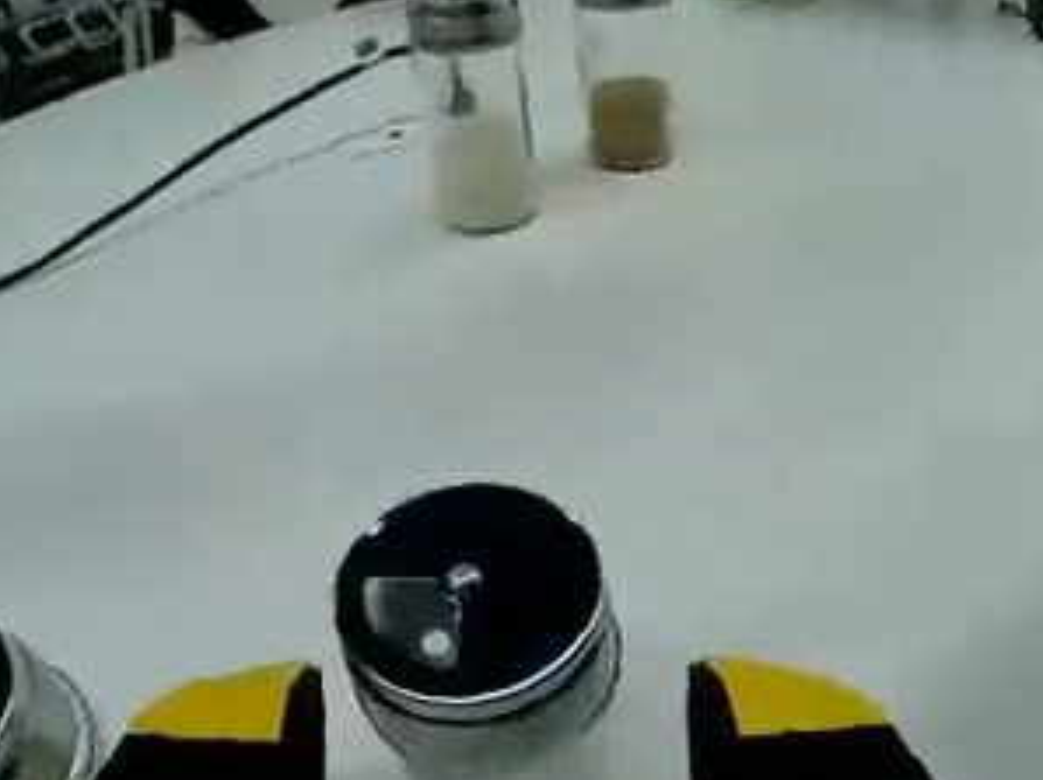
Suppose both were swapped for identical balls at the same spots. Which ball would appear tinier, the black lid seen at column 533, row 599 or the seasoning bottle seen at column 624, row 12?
The seasoning bottle
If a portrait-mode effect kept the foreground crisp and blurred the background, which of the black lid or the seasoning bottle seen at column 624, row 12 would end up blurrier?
The seasoning bottle
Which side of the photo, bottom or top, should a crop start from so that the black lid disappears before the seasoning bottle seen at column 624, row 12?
Bottom
